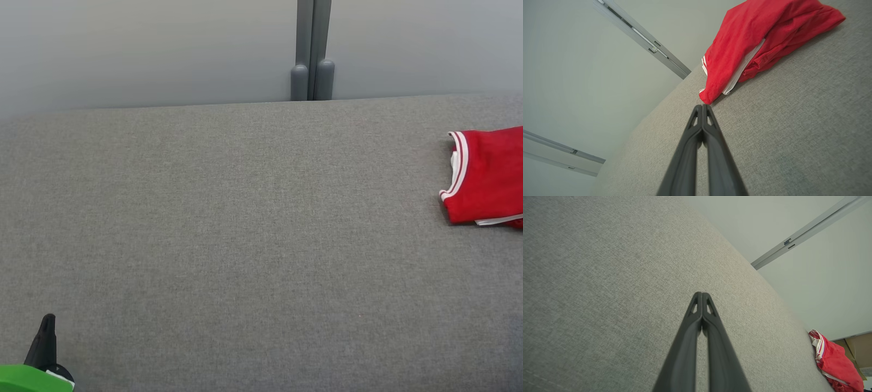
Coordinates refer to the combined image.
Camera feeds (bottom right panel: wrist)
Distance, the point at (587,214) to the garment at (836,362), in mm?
The 3D distance between the point at (587,214) and the garment at (836,362) comes to 705 mm.
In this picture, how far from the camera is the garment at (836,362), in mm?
The distance from the camera to the garment at (836,362) is 402 mm.
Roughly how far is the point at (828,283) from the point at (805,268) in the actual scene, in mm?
A straight line from the point at (828,283) to the point at (805,268) would be 176 mm long.
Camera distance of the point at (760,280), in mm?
The depth of the point at (760,280) is 413 mm.
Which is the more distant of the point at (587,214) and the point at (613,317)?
Between the point at (587,214) and the point at (613,317), the object deeper in the scene is the point at (587,214).
